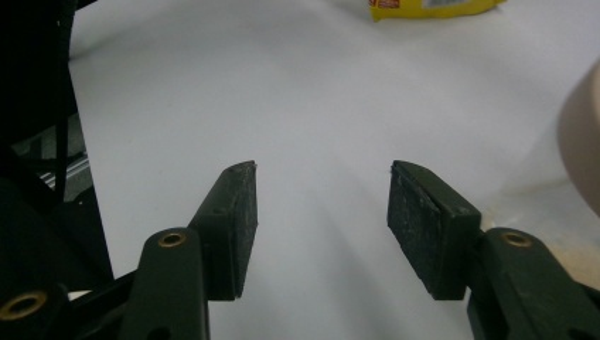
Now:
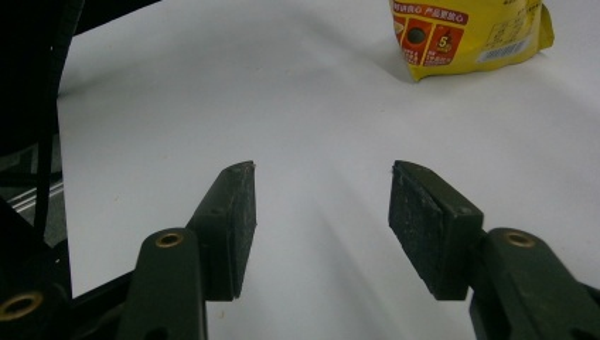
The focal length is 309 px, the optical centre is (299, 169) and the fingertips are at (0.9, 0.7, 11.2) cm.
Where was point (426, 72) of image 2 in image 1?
[384, 14]
